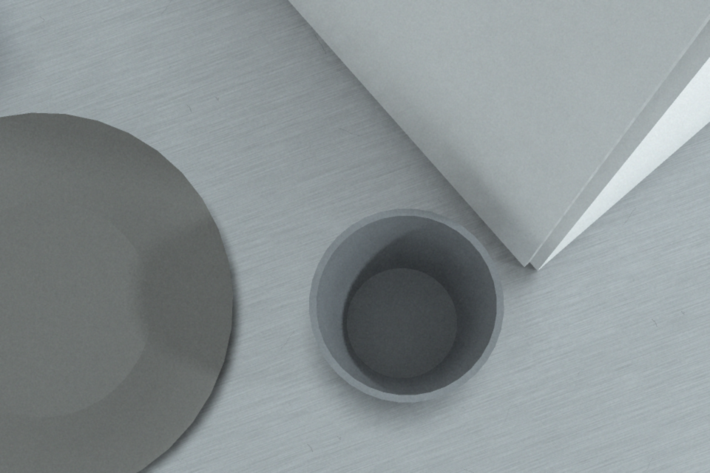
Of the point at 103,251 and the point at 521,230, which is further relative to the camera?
the point at 103,251

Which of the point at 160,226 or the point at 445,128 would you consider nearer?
the point at 445,128

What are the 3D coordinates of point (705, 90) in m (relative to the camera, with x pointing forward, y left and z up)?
(0.554, -0.107, 0.045)

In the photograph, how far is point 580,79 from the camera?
52.4 cm

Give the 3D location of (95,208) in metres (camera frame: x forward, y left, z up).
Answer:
(0.842, 0.121, 0.013)

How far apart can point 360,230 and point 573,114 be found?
0.701 feet

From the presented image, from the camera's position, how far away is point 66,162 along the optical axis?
32.96 inches

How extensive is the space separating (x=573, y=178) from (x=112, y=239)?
287mm

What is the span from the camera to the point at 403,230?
78.0cm

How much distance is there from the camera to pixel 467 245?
76.5 cm

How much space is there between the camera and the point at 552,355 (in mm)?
836

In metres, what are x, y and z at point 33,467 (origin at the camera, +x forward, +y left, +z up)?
(0.815, 0.145, -0.104)

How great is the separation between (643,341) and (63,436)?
0.883 feet

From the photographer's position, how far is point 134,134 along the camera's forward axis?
0.851 m

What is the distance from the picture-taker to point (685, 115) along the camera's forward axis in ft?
1.970

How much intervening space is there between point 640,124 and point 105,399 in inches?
15.02

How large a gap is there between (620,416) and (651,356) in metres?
0.031

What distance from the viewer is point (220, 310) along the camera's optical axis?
82.0 cm

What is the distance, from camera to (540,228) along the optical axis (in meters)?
0.740

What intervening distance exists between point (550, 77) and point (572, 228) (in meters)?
0.173

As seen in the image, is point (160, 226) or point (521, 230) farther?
point (160, 226)
